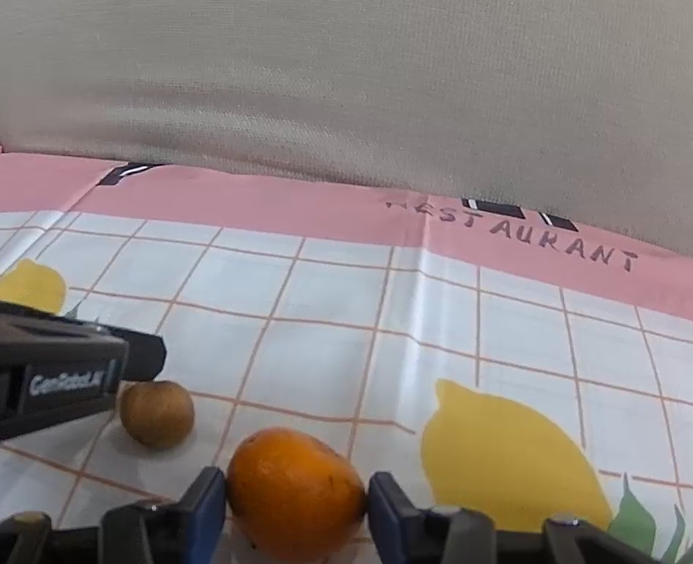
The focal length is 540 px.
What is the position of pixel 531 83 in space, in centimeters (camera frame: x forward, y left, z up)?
(36.6, -13.5, 14.6)

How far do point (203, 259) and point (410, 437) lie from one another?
15.2 cm

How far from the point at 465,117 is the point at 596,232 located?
12.5 centimetres

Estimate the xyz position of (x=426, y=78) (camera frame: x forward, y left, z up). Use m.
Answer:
(0.377, -0.060, 0.148)

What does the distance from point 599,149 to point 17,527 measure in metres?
0.41

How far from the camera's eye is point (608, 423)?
0.22 metres

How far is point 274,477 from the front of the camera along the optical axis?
129mm

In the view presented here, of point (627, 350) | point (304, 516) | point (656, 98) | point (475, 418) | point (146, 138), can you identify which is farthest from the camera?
point (146, 138)

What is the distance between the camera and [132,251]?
0.30m

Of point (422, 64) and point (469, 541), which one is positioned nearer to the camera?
point (469, 541)

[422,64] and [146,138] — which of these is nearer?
[422,64]

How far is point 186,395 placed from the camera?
0.652 ft

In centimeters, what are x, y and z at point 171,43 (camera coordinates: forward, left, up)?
(39.2, 13.3, 19.3)

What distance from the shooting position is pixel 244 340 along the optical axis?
0.24m

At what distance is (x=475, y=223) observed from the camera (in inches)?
13.39

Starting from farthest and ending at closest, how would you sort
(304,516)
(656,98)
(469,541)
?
(656,98) → (304,516) → (469,541)

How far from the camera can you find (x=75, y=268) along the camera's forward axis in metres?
0.28

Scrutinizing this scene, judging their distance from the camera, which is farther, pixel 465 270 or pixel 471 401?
pixel 465 270

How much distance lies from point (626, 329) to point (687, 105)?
0.21 m

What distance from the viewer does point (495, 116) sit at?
14.91 inches

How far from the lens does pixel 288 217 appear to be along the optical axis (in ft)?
1.09

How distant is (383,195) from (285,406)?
0.20 metres

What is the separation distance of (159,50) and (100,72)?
6.0cm
